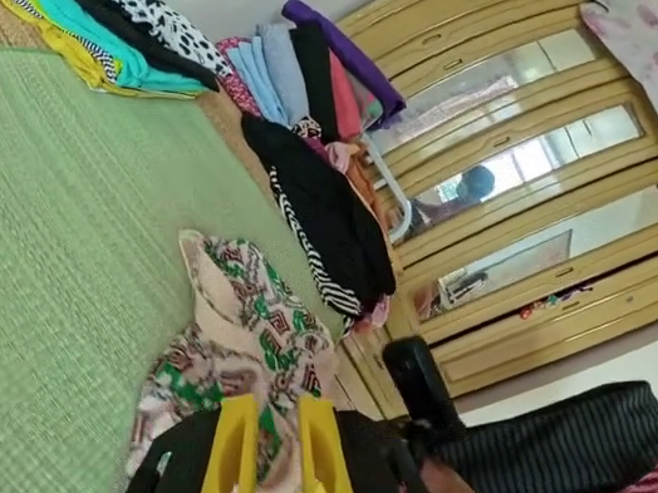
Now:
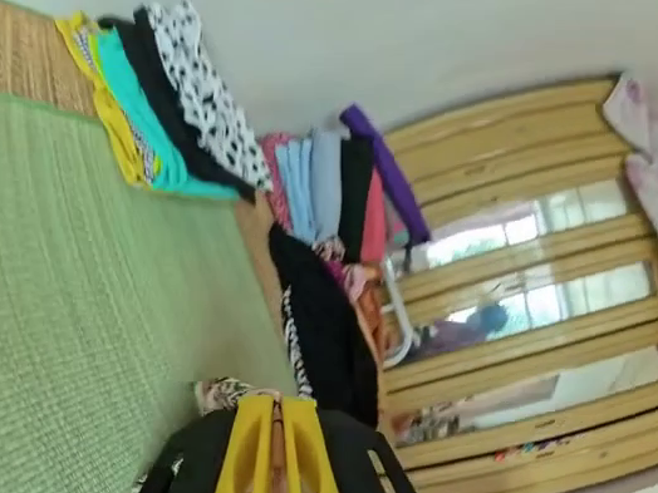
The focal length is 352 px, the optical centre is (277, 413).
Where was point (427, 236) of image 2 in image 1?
[401, 104]
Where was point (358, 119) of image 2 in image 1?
[301, 10]
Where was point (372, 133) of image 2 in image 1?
[318, 18]
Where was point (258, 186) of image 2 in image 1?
[217, 72]
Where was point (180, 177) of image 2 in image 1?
[141, 68]
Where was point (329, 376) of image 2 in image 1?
[335, 239]
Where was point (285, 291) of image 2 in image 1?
[271, 172]
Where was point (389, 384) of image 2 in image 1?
[401, 259]
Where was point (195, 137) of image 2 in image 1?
[146, 31]
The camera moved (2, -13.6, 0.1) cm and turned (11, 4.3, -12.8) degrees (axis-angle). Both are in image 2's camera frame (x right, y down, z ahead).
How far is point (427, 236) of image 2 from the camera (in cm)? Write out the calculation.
Match in image 1: (401, 104)
Lens distortion: too large to triangulate
Depth by eye ~ 106.9 cm
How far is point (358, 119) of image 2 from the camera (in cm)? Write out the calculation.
Match in image 1: (301, 10)
Lens distortion: too large to triangulate
Depth by eye ~ 89.1 cm
